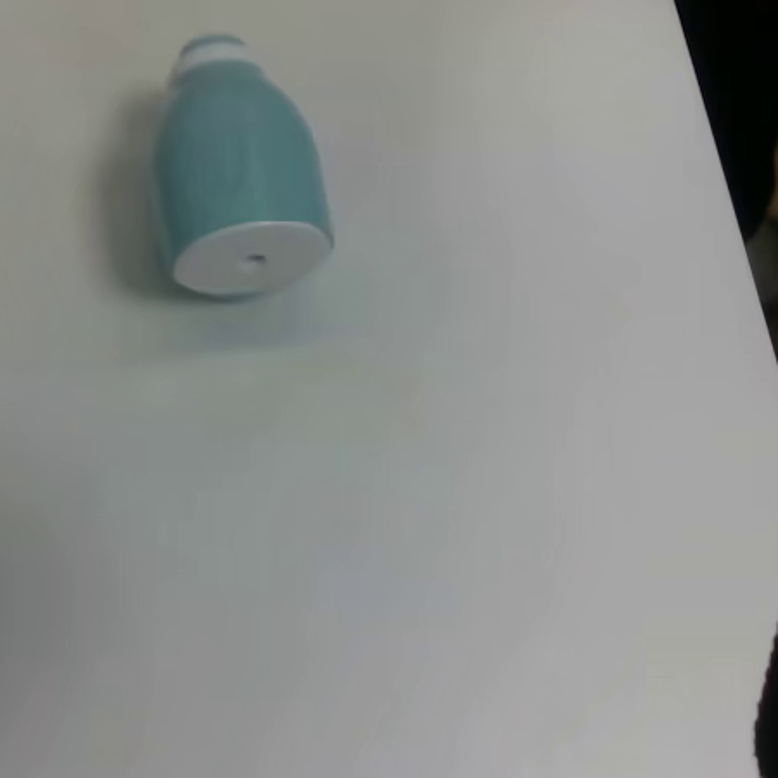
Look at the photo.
Suppose the sharpener gets bumped rightward in the photo. Does that move it toward the centre?

Yes

Before grasping, the arm should get the sharpener into the image centre. Should the camera yaw right or left?

Left

